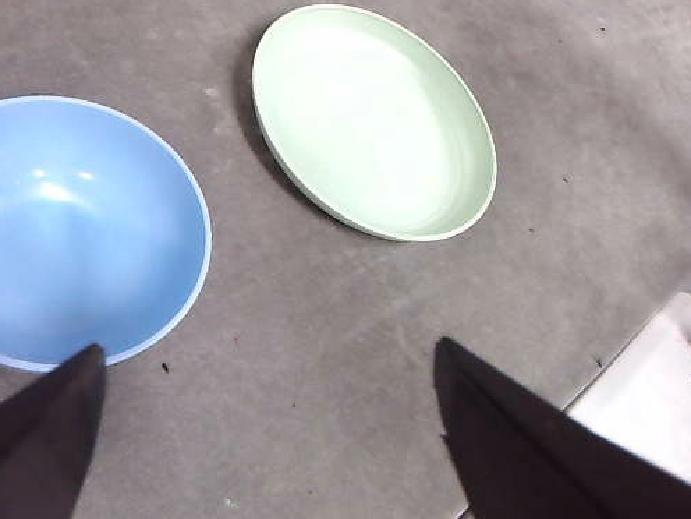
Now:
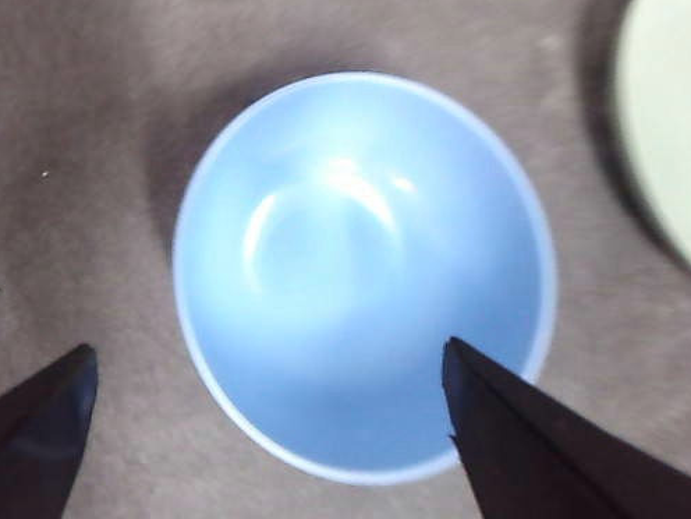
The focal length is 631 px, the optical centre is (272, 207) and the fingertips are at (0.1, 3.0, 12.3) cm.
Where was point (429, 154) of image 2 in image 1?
[116, 156]
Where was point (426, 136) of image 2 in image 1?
[110, 142]
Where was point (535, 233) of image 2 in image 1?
[199, 203]
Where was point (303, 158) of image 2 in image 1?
[12, 170]
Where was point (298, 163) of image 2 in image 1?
[9, 175]
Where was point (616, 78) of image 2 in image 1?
[255, 106]
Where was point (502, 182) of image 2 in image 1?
[172, 172]
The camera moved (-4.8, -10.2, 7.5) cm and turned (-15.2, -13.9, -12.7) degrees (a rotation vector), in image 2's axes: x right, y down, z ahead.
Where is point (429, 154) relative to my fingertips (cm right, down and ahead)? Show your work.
Same point in image 1: (116, 156)
Lens distortion: small
Without the rotation = (116, 156) rotated by (15.2, 13.9, 12.7) degrees = (302, -34)
Disparity in y = -34 - 154 = -188 px
Pixels from centre = -34 - 207 = -241 px
Depth = (focal length · move down - pixels from centre · move ahead) / disparity = (631 · (-10.2) - (-241) · 7.5) / (-188) = (-6436.2 - (-1807.5)) / (-188) = -4628.7 / (-188) = 24.6 cm
Right of the camera = (x - centre x) · depth / focal length = (429 - 272) · 24.6 / 631 = 6.1 cm
Down from the camera = (y - centre y) · depth / focal length = (154 - 207) · 24.6 / 631 = -2.1 cm
Offset = (right, down, depth) - fingertips = (6.1, -2.1, 24.6) - (0.1, 3.0, 12.3) = (6.0, -5.1, 12.3) cm
Would the fingertips close on that exact spot? no
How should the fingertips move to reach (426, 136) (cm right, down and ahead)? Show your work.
Same point in image 1: (110, 142)
Lens distortion: small
Without the rotation = (110, 142) rotated by (15.2, 13.9, 12.7) degrees = (298, -50)
Disparity in y = -50 - 136 = -186 px
Pixels from centre = -50 - 207 = -257 px
Depth = (focal length · move down - pixels from centre · move ahead) / disparity = (631 · (-10.2) - (-257) · 7.5) / (-186) = (-6436.2 - (-1927.5)) / (-186) = -4508.7 / (-186) = 24.2 cm
Right of the camera = (x - centre x) · depth / focal length = (426 - 272) · 24.2 / 631 = 5.9 cm
Down from the camera = (y - centre y) · depth / focal length = (136 - 207) · 24.2 / 631 = -2.7 cm
Offset = (right, down, depth) - fingertips = (5.9, -2.7, 24.2) - (0.1, 3.0, 12.3) = (5.8, -5.7, 11.9) cm
Would the fingertips close on that exact spot? no
